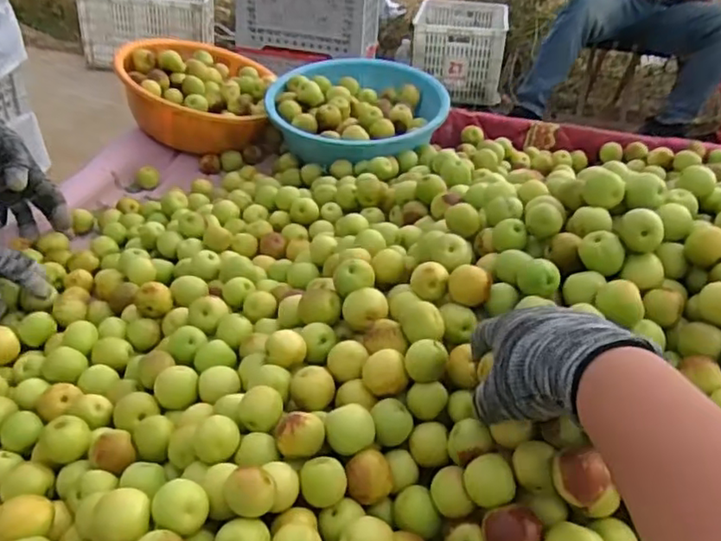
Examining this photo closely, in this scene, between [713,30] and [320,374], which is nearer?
[320,374]

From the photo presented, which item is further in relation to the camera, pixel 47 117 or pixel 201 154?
pixel 47 117

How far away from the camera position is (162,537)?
1.146ft

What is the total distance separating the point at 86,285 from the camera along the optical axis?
69.3cm

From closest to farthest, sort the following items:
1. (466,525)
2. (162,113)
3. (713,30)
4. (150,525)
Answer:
1. (150,525)
2. (466,525)
3. (162,113)
4. (713,30)

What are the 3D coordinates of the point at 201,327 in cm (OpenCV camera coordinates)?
(-14.4, 5.2, 56.7)

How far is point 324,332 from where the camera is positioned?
517 mm

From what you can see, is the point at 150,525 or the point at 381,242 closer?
the point at 150,525

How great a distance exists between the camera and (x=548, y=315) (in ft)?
1.240

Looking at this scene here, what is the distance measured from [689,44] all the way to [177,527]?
2475 mm

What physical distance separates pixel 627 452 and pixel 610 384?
1.26 inches

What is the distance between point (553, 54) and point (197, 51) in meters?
1.419

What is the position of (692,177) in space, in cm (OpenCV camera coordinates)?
(31.3, -8.7, 58.8)

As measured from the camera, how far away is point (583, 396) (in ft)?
1.011

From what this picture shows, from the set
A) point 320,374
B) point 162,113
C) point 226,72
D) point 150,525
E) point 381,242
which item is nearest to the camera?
point 150,525

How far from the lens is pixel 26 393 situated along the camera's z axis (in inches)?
20.15

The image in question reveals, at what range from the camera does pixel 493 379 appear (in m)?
0.375

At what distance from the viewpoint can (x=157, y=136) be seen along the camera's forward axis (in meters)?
0.935

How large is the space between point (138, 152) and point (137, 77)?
11.4 centimetres

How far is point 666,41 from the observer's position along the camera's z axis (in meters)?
2.295

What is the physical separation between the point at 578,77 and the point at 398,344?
97.20 inches

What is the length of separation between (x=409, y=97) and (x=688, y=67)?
1.699 m

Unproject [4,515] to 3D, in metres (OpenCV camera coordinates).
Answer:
(-0.221, 0.153, 0.389)
